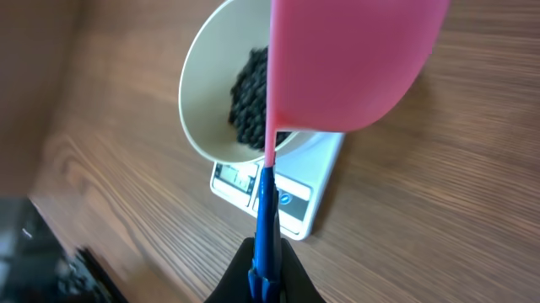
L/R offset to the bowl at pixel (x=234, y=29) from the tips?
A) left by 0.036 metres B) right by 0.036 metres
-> A
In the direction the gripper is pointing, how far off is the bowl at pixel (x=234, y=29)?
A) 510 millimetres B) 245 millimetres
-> B
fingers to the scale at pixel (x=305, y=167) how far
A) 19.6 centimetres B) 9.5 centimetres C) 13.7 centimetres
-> A
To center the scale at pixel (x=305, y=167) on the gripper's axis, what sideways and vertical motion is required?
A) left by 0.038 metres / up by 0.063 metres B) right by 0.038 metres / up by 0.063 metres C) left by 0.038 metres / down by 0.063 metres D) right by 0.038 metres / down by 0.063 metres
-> D
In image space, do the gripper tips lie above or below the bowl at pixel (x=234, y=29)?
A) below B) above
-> A
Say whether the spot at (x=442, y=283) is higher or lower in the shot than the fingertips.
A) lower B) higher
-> A
